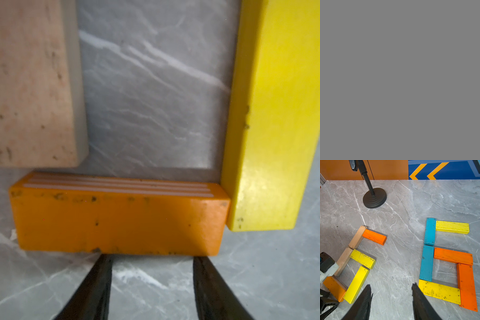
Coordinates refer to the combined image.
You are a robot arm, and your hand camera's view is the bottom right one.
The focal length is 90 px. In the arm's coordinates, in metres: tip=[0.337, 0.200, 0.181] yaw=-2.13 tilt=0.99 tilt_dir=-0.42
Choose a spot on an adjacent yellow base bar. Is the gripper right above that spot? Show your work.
Adjacent yellow base bar: pixel (440, 291)
Where the gripper would land: (405, 291)
Offset right in the image ≈ 0.082 m
Offset up in the image ≈ -0.001 m
Image right, in the arm's axes = (cos(yaw), sin(yaw)) = (cos(-2.13), sin(-2.13)) = (-0.531, -0.848)
Image up, in the arm's axes = (-sin(yaw), cos(yaw)) = (0.848, -0.531)
Move = offset right × image right + offset up × image up = 0.082 × (-0.531, -0.848) + (-0.001) × (0.848, -0.531) = (-0.044, -0.069) m
Target = tip + move = (0.337, 0.200) + (-0.044, -0.069) = (0.293, 0.131) m
Distance to move = √((-0.044)² + (-0.069)²) = 0.082 m
Lined up (within 0.02 m)? 0.082 ≥ 0.02, so no
